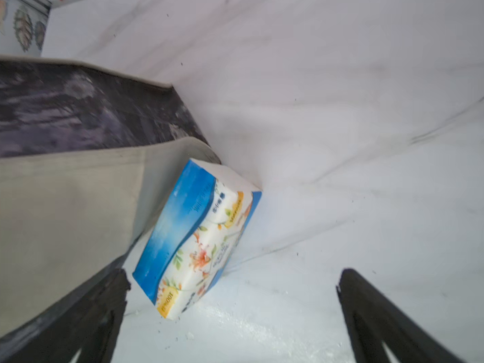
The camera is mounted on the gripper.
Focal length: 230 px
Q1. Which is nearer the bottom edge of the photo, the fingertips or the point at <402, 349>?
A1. The point at <402, 349>.

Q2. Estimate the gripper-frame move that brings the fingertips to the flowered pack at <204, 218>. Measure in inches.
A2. Left 1.1 in, then down 2.1 in, then forward 3.9 in.

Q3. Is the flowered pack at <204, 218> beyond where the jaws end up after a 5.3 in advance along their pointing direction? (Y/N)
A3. N.

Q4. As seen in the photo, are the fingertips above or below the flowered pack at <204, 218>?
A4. Below.

